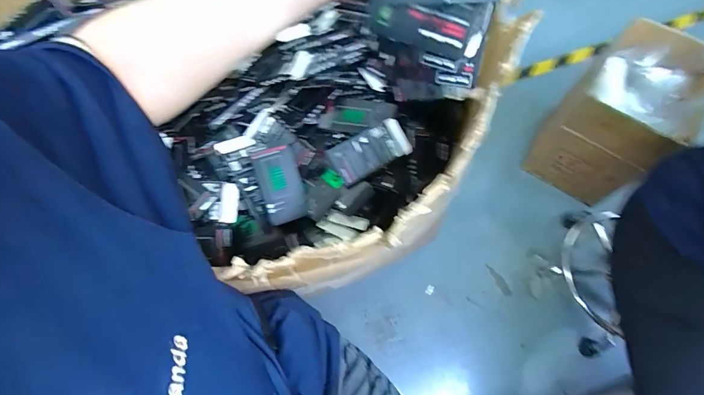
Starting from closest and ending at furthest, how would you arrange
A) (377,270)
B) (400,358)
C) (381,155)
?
1. (381,155)
2. (400,358)
3. (377,270)

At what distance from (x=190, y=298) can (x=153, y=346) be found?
44mm

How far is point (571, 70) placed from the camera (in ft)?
3.841

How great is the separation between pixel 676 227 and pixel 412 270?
1.913 feet

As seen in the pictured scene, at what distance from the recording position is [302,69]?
702mm

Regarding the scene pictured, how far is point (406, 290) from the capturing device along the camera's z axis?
37.81 inches

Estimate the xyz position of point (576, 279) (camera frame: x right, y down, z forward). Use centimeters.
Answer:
(55.9, 20.5, 89.1)

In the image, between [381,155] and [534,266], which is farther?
[534,266]

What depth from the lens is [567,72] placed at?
3.860 feet

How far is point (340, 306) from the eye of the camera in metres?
0.970

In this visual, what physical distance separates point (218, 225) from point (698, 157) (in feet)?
2.444

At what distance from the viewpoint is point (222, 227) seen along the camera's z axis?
2.108 ft

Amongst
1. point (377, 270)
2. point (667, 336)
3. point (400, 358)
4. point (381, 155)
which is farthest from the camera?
point (377, 270)

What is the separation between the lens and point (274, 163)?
68.6 centimetres

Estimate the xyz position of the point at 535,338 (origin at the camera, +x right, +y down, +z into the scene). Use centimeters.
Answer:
(49.5, 38.1, 95.9)

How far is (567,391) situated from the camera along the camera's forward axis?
0.886 metres

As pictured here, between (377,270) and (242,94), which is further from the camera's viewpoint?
(377,270)

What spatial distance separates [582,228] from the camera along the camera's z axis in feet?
3.001

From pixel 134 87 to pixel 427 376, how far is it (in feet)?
2.851

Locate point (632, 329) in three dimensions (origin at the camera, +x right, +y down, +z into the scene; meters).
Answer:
(0.429, 0.202, 0.543)

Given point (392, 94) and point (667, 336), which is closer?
point (667, 336)

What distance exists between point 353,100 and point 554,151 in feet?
1.973

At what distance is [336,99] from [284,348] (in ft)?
1.764
